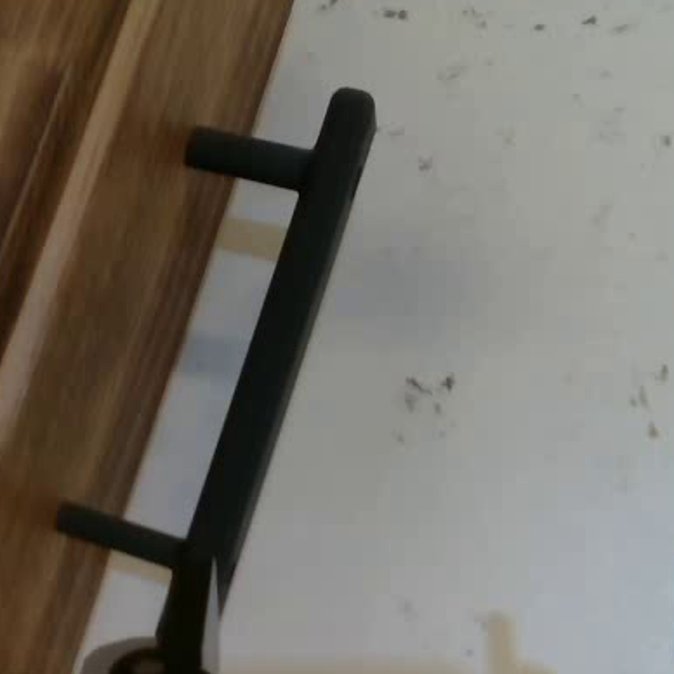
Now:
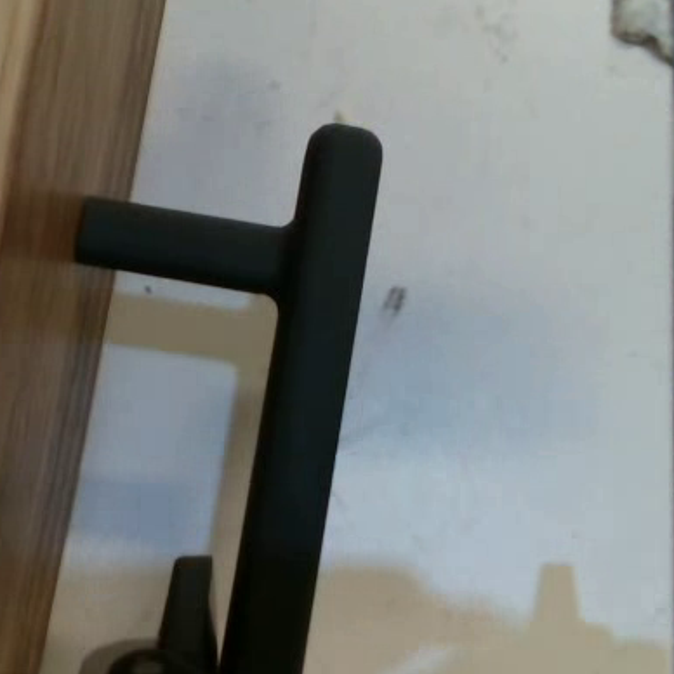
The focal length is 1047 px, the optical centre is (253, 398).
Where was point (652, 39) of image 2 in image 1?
out of view
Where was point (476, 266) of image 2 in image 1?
out of view
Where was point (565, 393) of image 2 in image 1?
out of view
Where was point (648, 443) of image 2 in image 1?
out of view
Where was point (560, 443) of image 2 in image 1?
out of view
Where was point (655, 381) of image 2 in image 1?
out of view
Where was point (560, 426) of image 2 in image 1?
out of view
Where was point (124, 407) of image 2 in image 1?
out of view
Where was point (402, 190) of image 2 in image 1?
out of view
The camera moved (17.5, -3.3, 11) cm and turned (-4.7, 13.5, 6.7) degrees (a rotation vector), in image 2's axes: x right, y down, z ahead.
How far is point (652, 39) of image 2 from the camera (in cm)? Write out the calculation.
In image 1: out of view, so can't triangulate
Depth ≈ 27.8 cm
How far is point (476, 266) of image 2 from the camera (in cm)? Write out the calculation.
In image 1: out of view, so can't triangulate
Depth ≈ 26.7 cm
